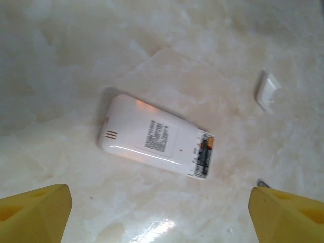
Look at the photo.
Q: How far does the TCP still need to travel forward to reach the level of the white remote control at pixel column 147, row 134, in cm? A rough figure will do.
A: 9 cm
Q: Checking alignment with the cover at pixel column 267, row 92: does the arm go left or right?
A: Right
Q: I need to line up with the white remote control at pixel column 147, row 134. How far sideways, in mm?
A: Left by 12 mm
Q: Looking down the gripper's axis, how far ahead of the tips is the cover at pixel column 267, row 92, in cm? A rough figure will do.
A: 24 cm
